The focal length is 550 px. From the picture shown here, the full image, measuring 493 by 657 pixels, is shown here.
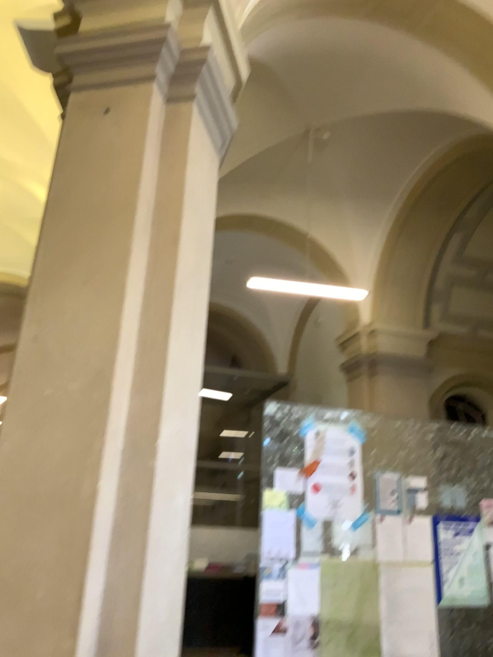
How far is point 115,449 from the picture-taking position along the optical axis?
2586mm

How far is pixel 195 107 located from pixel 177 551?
2.60 metres

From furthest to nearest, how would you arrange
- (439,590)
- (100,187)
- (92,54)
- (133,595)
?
(439,590) > (92,54) > (100,187) > (133,595)

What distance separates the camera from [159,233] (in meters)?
3.01

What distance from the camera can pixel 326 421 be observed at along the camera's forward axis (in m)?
3.94

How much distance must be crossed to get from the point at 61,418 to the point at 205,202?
1.63 m

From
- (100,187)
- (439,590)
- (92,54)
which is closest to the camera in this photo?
(100,187)

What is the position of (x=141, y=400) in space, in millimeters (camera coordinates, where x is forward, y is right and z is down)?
(2732, -528, 366)

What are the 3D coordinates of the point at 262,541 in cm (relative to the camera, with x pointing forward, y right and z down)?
(361, 9, 141)

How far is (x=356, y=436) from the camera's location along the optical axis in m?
3.98

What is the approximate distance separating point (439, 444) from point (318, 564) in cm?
133

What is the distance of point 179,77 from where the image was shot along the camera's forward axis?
3365 mm

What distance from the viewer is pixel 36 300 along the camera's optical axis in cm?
281

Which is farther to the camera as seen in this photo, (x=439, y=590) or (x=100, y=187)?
(x=439, y=590)

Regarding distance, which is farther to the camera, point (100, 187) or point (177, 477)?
point (100, 187)

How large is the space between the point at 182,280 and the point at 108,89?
127 centimetres

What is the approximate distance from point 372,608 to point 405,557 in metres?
0.42

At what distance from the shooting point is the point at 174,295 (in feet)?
9.69

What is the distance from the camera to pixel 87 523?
2.34 meters

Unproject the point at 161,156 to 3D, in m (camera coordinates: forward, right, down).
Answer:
(3.17, -0.49, -0.98)

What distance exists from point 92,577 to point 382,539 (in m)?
2.21

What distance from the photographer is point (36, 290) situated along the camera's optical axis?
284cm

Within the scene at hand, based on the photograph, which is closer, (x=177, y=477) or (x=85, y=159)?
(x=177, y=477)
